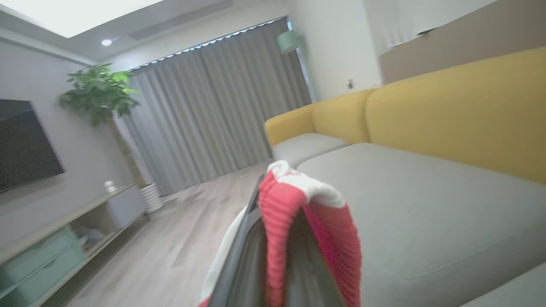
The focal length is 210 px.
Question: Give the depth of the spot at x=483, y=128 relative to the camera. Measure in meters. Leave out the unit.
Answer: 0.685

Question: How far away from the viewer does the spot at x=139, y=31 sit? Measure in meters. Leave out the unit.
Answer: 2.646

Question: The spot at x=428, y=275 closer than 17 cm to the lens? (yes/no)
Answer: No.

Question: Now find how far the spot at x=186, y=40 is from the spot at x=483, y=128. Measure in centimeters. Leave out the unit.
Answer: 349.2

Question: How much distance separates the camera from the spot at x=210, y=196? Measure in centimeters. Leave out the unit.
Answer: 259.2

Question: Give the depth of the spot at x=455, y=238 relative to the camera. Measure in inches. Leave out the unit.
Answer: 18.4

